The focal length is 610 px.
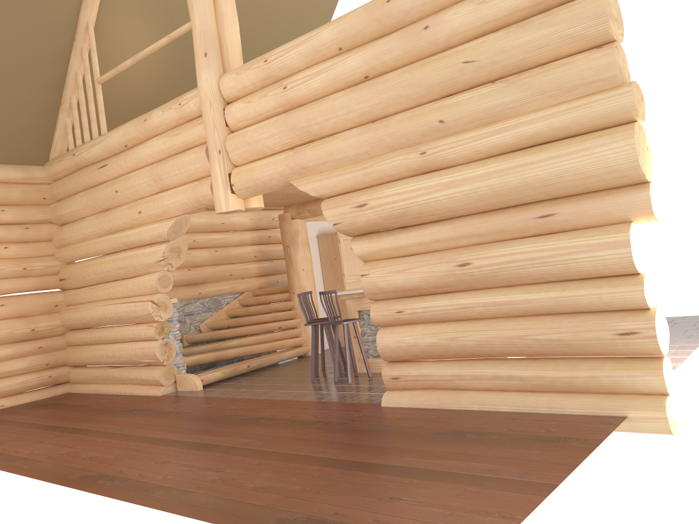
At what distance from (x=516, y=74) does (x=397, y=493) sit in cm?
392

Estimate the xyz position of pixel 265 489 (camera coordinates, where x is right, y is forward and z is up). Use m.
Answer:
(-0.63, 4.56, -1.72)

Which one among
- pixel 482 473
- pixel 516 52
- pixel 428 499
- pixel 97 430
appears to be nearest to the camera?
pixel 428 499

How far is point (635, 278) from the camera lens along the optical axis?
5.15 metres

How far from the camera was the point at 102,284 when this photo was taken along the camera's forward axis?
35.8 ft

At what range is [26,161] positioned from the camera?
1144cm

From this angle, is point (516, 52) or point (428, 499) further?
point (516, 52)

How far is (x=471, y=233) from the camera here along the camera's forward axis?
6.11 m

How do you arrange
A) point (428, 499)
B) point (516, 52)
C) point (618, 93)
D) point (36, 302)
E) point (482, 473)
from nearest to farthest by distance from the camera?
point (428, 499) → point (482, 473) → point (618, 93) → point (516, 52) → point (36, 302)

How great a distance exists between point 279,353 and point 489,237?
6364 millimetres

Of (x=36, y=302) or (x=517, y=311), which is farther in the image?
(x=36, y=302)

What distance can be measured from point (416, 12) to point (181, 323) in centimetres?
754

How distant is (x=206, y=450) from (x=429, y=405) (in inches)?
91.1

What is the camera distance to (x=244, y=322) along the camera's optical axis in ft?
39.8

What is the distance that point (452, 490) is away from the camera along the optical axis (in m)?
4.04

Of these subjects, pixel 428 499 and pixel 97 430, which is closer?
pixel 428 499

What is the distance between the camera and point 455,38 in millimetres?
6118

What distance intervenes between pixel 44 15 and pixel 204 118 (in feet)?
14.0

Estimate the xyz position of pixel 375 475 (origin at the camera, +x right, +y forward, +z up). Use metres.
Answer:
(0.20, 4.52, -1.60)

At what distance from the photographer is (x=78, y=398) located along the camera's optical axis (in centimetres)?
1067

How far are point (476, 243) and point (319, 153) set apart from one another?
223 cm

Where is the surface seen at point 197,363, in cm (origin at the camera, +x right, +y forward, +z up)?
(-264, 1051, -176)

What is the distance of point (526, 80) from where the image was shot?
18.3 feet
